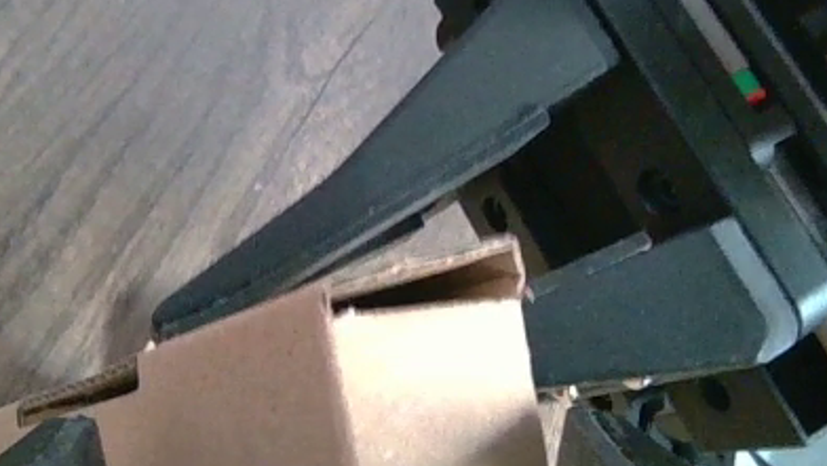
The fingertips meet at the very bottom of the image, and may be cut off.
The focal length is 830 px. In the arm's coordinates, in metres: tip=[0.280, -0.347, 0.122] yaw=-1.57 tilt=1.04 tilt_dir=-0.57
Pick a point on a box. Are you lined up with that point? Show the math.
Box: pixel (330, 456)
Spot straight below the gripper: (332, 464)
Gap right in the image ≈ -0.009 m
Gap up in the image ≈ 0.000 m
Image right, in the arm's axes = (cos(yaw), sin(yaw)) = (cos(-1.57), sin(-1.57)) = (0.001, -1.000)
Image up, in the arm's axes = (-sin(yaw), cos(yaw)) = (1.000, 0.001)
Move = gap right · image right + gap up · image up = -0.009 · (0.001, -1.000) + 0.000 · (1.000, 0.001) = (0.000, 0.009) m
Goal = tip + move = (0.280, -0.347) + (0.000, 0.009) = (0.280, -0.338) m
Distance to move = √(0.000² + 0.009²) = 0.009 m
Lined up (within 0.02 m)? 0.009 < 0.02, so yes
